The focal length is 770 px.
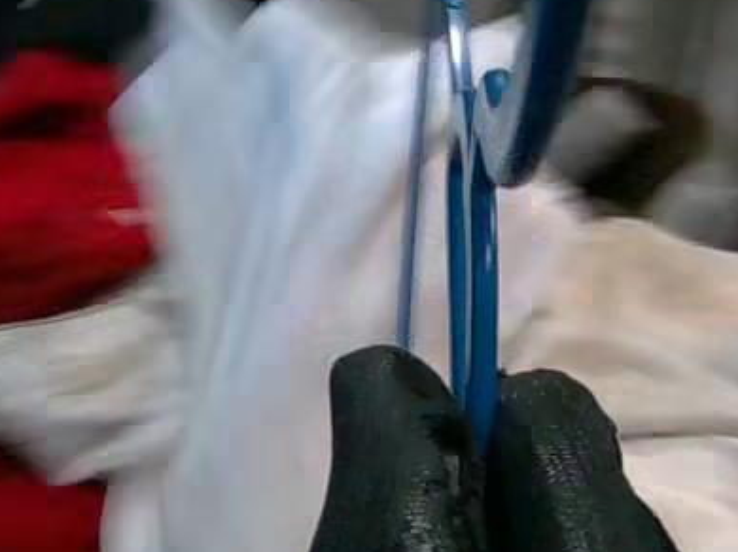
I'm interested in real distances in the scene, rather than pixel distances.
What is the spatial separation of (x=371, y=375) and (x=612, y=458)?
0.029 m

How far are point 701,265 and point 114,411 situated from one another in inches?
18.26

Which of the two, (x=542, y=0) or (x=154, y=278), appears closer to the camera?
(x=542, y=0)

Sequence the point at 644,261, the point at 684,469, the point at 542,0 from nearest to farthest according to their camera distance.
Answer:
the point at 542,0 → the point at 684,469 → the point at 644,261

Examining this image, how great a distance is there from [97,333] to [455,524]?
308mm

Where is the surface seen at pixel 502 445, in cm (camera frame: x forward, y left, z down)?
(7.7, -1.4, 1.8)

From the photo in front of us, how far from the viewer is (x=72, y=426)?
296 millimetres

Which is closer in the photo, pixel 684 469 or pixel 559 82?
pixel 559 82

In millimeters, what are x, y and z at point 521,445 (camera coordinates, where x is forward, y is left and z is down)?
(74, -15, 17)

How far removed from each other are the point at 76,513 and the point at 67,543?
0.012 m

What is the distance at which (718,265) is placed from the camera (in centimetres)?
60.0

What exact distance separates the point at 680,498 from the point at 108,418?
0.777ft

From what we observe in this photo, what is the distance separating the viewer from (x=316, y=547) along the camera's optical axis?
6.7 cm

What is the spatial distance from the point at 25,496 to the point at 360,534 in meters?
0.265

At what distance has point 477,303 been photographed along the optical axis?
0.280ft

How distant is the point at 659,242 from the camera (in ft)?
1.876

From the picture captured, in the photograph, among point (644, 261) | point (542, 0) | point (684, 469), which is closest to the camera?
point (542, 0)

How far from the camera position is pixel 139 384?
310 millimetres

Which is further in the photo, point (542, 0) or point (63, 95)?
point (63, 95)

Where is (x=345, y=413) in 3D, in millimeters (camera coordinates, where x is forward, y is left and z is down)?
(84, 2, 15)

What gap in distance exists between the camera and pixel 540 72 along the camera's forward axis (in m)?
0.058

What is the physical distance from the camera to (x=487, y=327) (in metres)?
0.085

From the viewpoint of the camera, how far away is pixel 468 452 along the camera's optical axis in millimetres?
77
